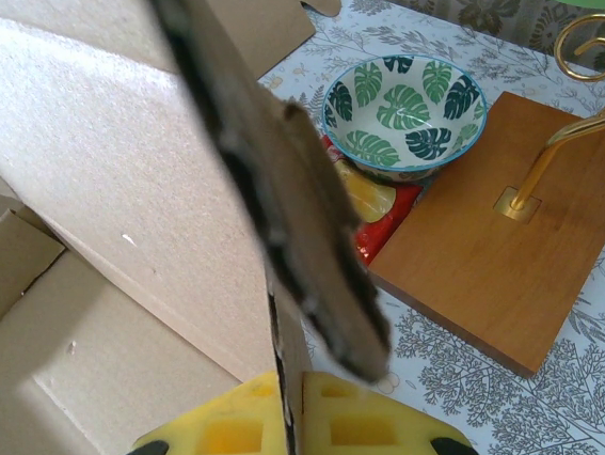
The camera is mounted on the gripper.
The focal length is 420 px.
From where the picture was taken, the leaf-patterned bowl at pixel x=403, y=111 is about 37.1 cm away.
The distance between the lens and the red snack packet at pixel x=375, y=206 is 31.3 cm.
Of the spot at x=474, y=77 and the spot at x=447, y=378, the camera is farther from the spot at x=474, y=77.
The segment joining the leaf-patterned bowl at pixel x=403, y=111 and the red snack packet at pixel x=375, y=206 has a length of 11.0 cm.
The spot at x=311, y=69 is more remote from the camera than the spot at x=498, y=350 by 18.5 cm.
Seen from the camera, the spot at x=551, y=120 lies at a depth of 34.1 cm.
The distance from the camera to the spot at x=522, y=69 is 40.2 cm.
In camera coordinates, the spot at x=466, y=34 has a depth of 43.9 cm.
